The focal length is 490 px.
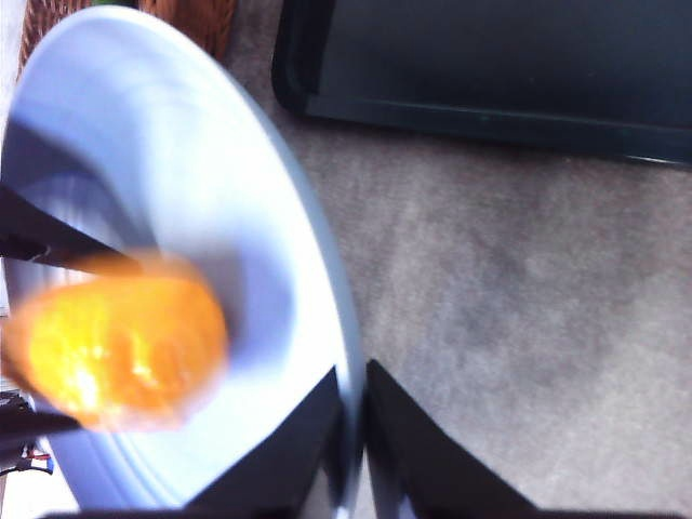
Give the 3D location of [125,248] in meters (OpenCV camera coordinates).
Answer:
(-0.082, -0.004, 0.176)

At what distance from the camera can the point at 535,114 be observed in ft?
0.581

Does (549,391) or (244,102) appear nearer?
(244,102)

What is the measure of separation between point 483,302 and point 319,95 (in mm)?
133

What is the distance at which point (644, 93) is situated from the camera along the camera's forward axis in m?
0.154

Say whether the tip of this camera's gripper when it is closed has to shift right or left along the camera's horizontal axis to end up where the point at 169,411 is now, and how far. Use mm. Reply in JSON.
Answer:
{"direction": "left", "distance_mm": 50}

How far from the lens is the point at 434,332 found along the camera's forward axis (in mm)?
204

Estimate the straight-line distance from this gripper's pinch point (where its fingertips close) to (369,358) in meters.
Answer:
0.105

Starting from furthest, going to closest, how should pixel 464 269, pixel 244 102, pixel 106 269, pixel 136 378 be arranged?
pixel 464 269 → pixel 106 269 → pixel 136 378 → pixel 244 102

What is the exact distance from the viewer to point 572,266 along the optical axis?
170 mm

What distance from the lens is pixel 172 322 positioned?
0.436 feet

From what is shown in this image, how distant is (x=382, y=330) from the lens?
222 millimetres

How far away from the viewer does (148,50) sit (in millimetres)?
127

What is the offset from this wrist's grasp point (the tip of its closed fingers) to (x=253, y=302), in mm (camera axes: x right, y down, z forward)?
(-30, -17, 19)

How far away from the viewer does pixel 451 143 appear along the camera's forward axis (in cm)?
20.2

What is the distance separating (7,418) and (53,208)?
0.078 metres

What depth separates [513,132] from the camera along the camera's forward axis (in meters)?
0.179

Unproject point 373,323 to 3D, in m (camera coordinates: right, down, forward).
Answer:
(0.009, 0.030, 0.225)

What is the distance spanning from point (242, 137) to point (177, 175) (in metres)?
0.036

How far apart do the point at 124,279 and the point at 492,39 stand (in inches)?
6.20

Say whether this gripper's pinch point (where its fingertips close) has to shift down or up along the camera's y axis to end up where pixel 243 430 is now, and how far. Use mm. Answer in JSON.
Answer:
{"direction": "down", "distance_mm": 21}

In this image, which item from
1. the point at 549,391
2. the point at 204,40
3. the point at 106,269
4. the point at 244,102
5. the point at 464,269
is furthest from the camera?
the point at 204,40

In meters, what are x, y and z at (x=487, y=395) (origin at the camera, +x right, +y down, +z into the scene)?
(0.051, 0.053, 0.189)

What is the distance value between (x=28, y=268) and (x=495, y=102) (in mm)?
197

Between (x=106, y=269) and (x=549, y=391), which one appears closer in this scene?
(x=106, y=269)

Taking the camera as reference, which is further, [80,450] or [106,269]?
[80,450]

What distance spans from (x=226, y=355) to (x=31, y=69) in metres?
0.105
